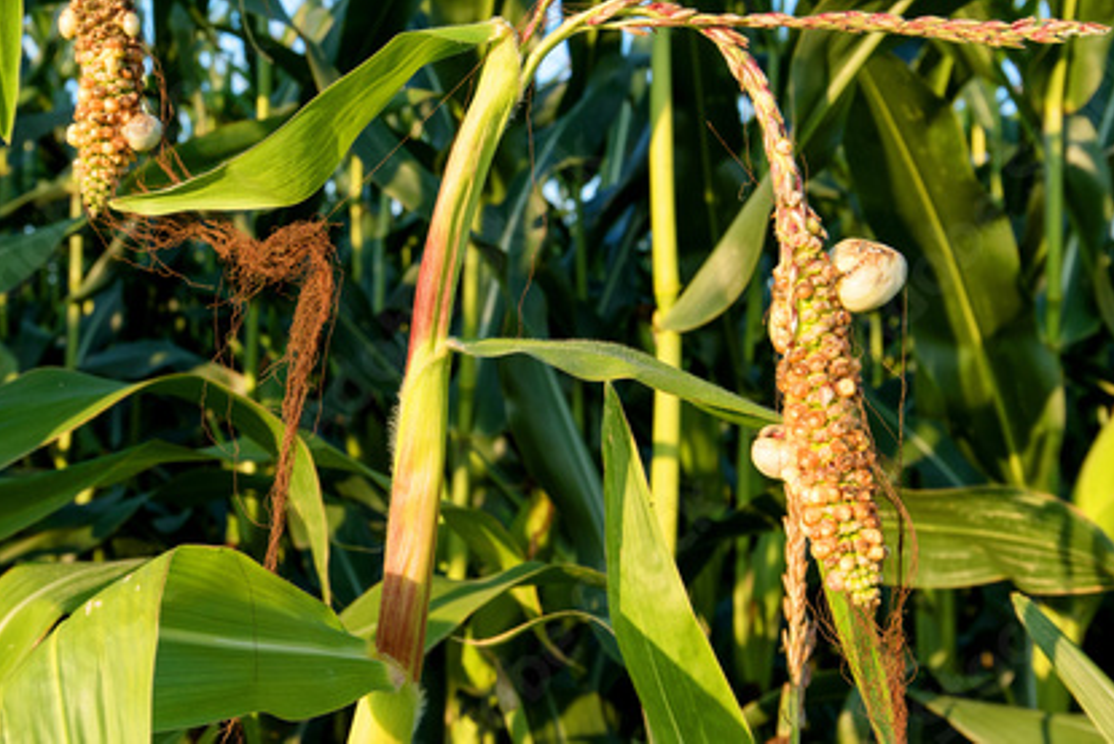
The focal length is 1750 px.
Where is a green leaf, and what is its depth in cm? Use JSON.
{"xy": [956, 277], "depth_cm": 86.3}
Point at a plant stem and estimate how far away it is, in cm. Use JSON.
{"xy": [436, 361], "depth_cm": 48.5}
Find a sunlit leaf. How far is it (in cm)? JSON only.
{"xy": [312, 132], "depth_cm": 46.6}
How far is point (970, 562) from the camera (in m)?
0.73
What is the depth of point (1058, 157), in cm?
91.0
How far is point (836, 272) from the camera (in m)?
0.46
